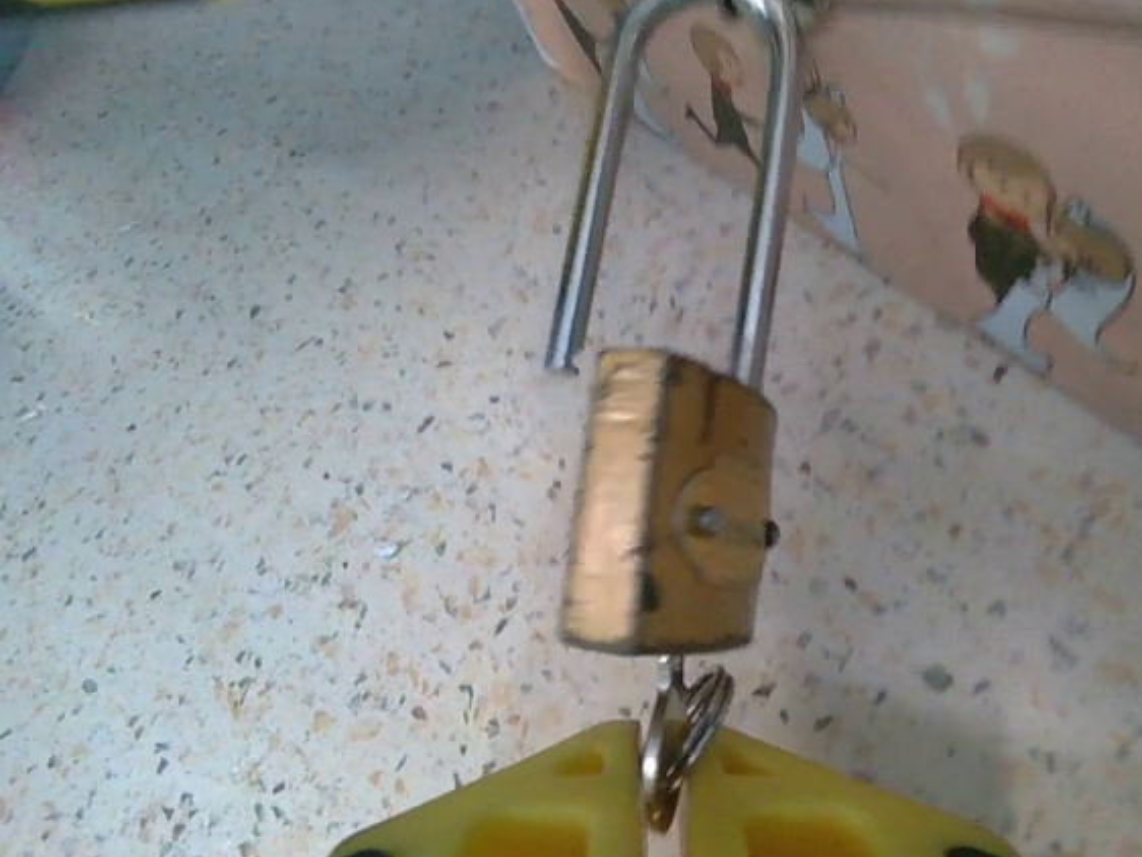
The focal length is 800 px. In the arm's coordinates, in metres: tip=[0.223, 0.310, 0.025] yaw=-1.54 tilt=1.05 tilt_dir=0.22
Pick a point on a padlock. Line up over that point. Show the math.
Padlock: at (675, 531)
Spot straight below the gripper: (703, 793)
Error right in the image ~ 0.012 m, after correcting for the viewing angle (in raw pixels, the point is left of the landing spot)
Error up in the image ~ 0.012 m
Image right, in the arm's axes = (cos(yaw), sin(yaw)) = (cos(-1.54), sin(-1.54)) = (0.031, -1.000)
Image up, in the arm's axes = (-sin(yaw), cos(yaw)) = (1.000, 0.031)
Move = error right * image right + error up * image up = 0.012 * (0.031, -1.000) + 0.012 * (1.000, 0.031) = (0.012, -0.012) m
New position = tip + move = (0.223, 0.310) + (0.012, -0.012) = (0.235, 0.298) m
Length of the move = sqrt(0.012**2 + (-0.012)**2) = 0.017 m
Lined up already (within 0.02 m)? 0.017 < 0.02, so yes
